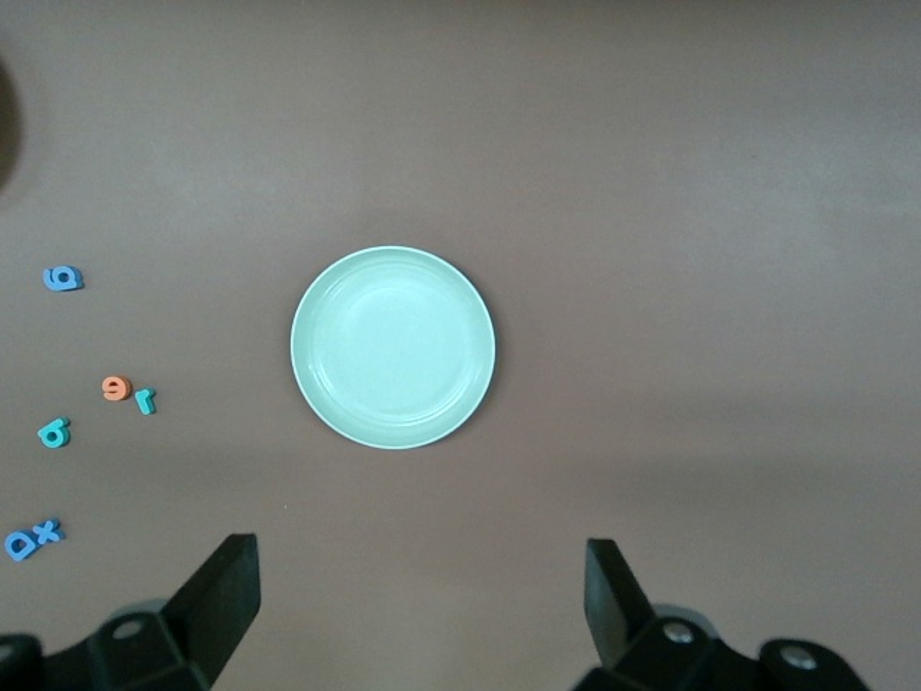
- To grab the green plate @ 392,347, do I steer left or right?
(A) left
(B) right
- A
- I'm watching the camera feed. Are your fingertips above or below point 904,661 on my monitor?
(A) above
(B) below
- A
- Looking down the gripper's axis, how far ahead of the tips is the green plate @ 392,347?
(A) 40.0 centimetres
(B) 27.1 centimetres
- A
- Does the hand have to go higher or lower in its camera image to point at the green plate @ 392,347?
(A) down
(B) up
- B
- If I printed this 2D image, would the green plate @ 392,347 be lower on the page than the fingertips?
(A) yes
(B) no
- B
